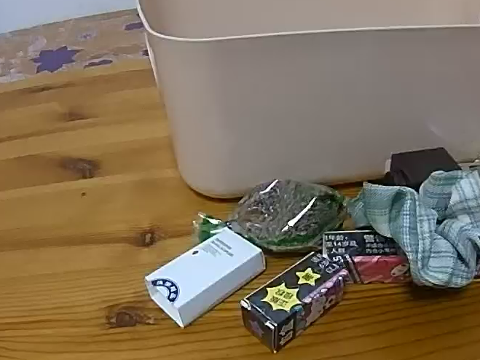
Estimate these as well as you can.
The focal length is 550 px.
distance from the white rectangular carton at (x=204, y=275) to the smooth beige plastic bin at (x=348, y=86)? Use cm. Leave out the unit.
13.4
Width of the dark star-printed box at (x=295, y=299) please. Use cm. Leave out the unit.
3.0
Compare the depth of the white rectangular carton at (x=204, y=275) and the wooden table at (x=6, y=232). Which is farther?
wooden table
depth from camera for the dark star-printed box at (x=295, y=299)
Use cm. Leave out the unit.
26.2
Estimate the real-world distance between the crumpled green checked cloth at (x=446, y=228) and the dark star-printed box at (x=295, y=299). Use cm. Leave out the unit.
8.4
